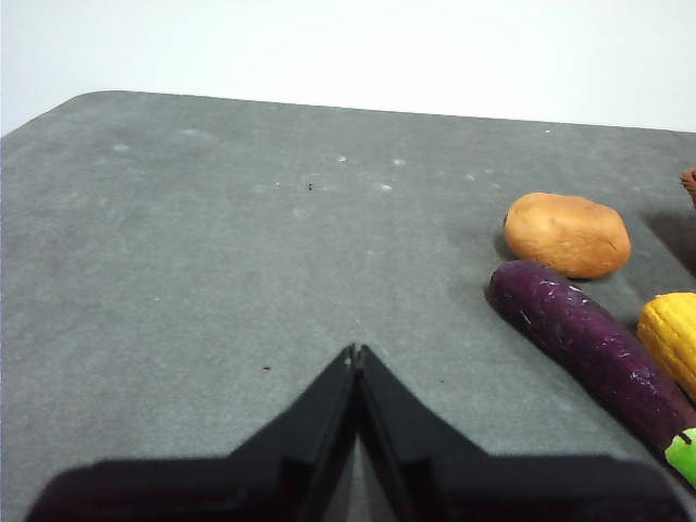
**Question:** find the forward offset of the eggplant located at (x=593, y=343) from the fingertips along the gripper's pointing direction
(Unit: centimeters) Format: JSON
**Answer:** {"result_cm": 12.7}

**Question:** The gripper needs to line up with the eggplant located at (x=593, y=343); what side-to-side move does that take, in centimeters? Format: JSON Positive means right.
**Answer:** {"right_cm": 13.1}

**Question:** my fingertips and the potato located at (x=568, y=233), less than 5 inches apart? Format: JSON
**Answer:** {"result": false}

